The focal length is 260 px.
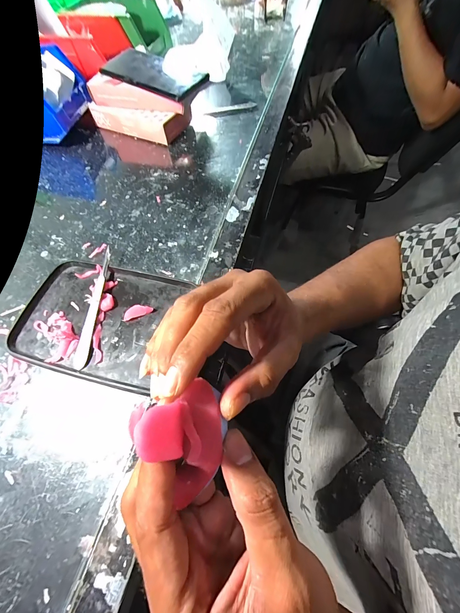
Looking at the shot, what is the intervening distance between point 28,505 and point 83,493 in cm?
4.1

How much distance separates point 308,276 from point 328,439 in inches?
43.40

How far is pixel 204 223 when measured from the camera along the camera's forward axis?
32.7 cm

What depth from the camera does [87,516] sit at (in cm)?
19.5

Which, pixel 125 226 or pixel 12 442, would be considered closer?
pixel 12 442

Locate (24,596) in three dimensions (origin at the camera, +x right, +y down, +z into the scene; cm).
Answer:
(-14.0, 19.8, 17.6)

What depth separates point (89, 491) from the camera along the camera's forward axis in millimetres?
202

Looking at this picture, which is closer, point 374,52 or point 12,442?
point 12,442

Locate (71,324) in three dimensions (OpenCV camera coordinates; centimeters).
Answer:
(-16.4, 1.8, 26.6)

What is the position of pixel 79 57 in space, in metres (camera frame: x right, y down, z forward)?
(-0.251, -0.416, 0.429)

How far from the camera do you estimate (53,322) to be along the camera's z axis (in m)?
0.27

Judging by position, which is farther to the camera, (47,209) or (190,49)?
(190,49)

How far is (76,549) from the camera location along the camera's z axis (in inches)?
7.32

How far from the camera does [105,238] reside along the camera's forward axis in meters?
0.32

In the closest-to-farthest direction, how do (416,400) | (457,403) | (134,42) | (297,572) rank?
(297,572)
(457,403)
(416,400)
(134,42)

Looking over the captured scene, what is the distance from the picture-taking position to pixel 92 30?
46.2cm

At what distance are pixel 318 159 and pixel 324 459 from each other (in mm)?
829

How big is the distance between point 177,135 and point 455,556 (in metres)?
0.53

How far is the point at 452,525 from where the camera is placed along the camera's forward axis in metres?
0.13

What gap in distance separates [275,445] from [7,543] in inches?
12.68

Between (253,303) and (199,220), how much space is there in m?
0.21

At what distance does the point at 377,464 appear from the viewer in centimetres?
19.4

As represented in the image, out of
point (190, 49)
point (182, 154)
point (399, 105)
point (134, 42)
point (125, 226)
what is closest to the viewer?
point (125, 226)
